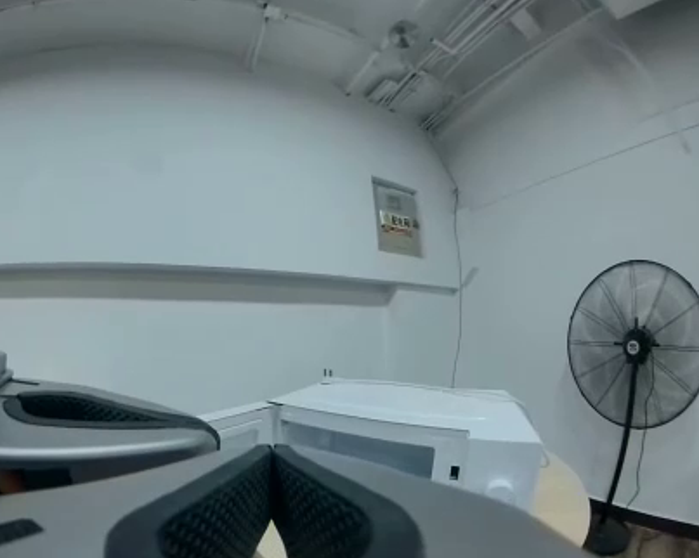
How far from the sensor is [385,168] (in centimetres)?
198.4

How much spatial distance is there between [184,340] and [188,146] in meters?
1.08

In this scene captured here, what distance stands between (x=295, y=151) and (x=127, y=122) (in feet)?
3.33

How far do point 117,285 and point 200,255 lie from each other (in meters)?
0.48

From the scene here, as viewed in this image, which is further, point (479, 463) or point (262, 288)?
point (262, 288)

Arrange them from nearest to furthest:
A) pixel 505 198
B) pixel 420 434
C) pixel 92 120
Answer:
pixel 420 434
pixel 92 120
pixel 505 198

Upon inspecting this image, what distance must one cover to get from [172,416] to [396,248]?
1.87 meters

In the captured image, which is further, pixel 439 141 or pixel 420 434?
pixel 439 141

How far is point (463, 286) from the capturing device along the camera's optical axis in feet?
7.05

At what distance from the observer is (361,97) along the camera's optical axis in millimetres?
2054

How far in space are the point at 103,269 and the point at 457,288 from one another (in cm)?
240.4

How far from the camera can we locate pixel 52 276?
31.00 inches

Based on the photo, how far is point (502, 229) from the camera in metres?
1.97

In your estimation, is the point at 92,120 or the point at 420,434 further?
the point at 92,120

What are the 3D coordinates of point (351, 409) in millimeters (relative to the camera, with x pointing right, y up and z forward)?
(11, -221, 418)

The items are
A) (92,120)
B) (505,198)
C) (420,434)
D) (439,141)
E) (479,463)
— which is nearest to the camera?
(479,463)

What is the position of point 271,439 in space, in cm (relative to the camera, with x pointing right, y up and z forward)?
(-13.4, -30.1, 41.7)

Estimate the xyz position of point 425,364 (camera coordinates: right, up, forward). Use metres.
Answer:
(0.576, -0.608, 1.888)

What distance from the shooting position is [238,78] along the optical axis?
1475 millimetres

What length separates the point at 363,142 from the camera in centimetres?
192.3

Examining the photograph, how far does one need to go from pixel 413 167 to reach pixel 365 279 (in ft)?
3.69

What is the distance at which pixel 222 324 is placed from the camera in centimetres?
126.1

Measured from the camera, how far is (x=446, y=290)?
212.9 cm
